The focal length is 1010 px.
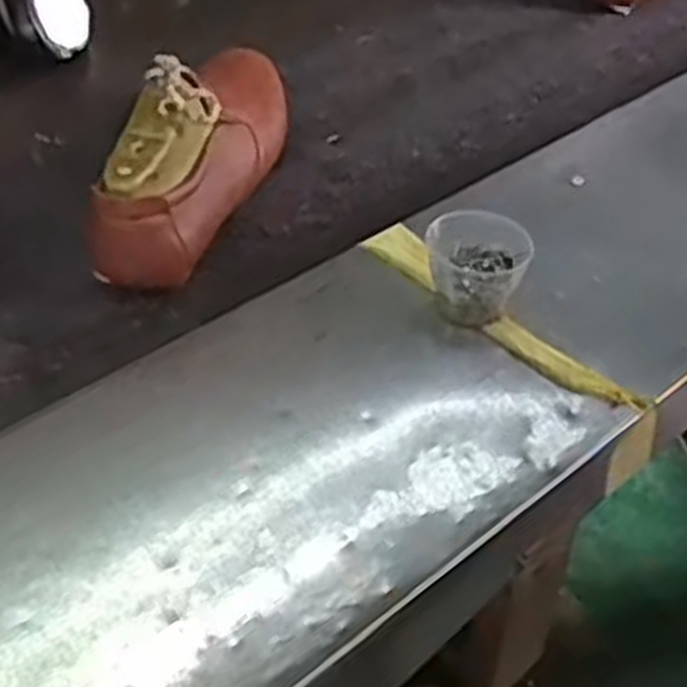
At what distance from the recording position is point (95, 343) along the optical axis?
2.206 ft

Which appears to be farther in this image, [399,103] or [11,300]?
[399,103]

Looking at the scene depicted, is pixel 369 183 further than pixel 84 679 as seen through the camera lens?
Yes

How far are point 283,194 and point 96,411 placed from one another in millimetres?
288

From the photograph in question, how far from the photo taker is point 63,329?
2.233 ft

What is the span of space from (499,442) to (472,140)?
37.9 centimetres

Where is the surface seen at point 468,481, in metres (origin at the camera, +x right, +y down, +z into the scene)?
(0.067, 0.074, 0.537)

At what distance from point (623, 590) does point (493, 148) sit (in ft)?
2.468

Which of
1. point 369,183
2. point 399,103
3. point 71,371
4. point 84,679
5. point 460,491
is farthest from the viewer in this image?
point 399,103

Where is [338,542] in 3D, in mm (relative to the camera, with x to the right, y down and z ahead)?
(-2, 101, 512)

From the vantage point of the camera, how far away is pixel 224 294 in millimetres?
703

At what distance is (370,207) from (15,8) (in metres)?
0.345

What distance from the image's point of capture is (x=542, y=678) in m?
1.354

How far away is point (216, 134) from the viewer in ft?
2.414

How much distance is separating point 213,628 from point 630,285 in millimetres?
364

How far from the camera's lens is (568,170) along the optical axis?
75.2cm

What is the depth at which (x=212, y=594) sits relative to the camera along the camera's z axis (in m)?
0.492

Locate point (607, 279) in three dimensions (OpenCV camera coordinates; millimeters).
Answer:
(179, -43, 676)

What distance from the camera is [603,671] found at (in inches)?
52.52

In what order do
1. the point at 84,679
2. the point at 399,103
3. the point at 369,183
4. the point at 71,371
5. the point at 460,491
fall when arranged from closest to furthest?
the point at 84,679, the point at 460,491, the point at 71,371, the point at 369,183, the point at 399,103

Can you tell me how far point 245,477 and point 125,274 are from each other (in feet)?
0.705

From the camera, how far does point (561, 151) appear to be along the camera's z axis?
29.74 inches

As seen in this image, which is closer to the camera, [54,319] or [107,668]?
[107,668]
